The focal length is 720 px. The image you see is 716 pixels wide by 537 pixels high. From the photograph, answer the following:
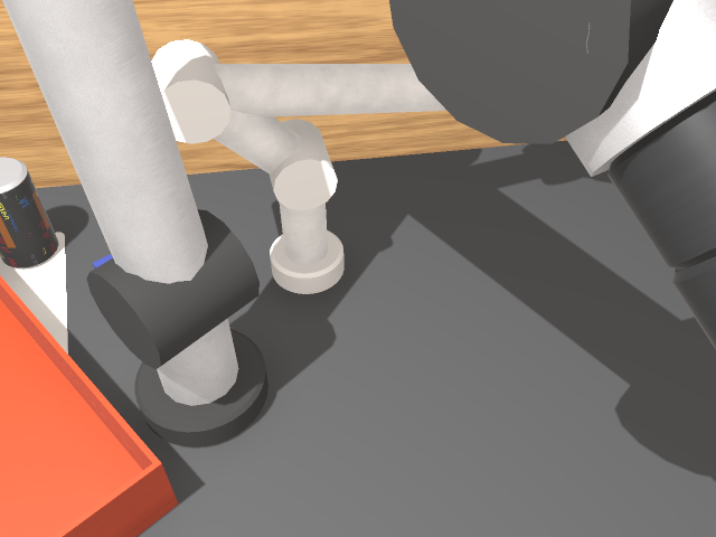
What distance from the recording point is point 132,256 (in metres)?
0.566

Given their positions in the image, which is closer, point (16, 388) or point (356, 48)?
point (16, 388)

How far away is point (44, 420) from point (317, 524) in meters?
0.298

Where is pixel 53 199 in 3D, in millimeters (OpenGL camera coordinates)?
(-404, 91, -971)

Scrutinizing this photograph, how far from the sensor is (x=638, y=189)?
9.66 inches

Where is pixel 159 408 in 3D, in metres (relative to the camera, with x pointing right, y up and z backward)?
(-0.191, -0.135, -0.700)

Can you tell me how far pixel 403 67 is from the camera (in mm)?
746

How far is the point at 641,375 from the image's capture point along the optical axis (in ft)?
2.498

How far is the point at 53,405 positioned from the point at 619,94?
2.215ft

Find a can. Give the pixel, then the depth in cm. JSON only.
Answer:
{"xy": [11, 212], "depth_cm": 81.8}

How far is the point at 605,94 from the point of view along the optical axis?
0.224 metres

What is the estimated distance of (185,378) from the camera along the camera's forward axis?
670mm

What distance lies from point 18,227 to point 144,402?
0.927 ft

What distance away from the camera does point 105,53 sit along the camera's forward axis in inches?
18.27

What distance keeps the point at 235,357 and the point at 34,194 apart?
0.326 m

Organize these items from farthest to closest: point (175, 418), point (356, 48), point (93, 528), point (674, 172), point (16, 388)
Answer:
point (356, 48) → point (16, 388) → point (175, 418) → point (93, 528) → point (674, 172)

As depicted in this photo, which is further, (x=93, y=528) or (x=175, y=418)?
(x=175, y=418)

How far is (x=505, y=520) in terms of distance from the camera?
2.138 ft
